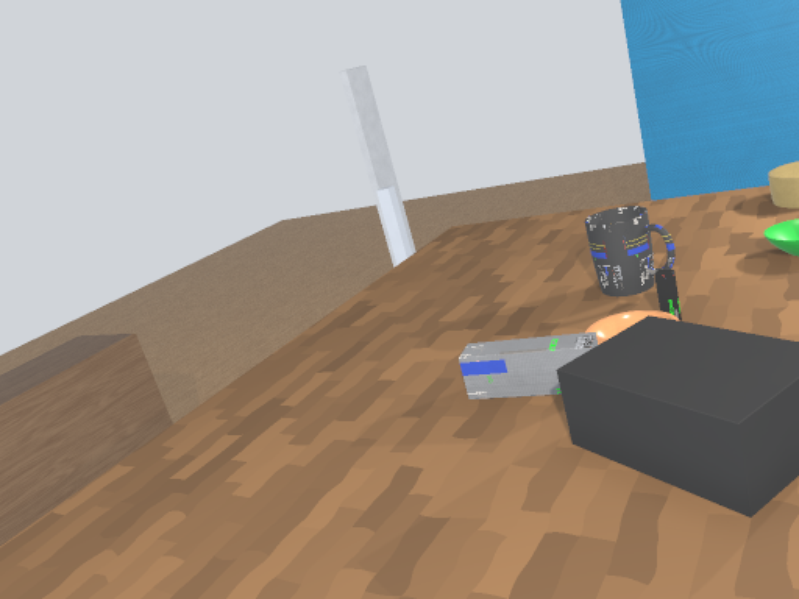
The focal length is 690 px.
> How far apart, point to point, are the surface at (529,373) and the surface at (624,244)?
291 mm
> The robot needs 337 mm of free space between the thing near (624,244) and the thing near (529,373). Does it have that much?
nope
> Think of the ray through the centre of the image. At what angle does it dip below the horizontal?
17°
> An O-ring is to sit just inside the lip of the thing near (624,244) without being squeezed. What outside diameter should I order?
78 mm
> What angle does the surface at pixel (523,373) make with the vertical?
0°
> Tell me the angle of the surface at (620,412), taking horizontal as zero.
90°
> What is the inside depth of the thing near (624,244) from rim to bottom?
101 mm
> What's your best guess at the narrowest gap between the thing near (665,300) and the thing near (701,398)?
157 mm
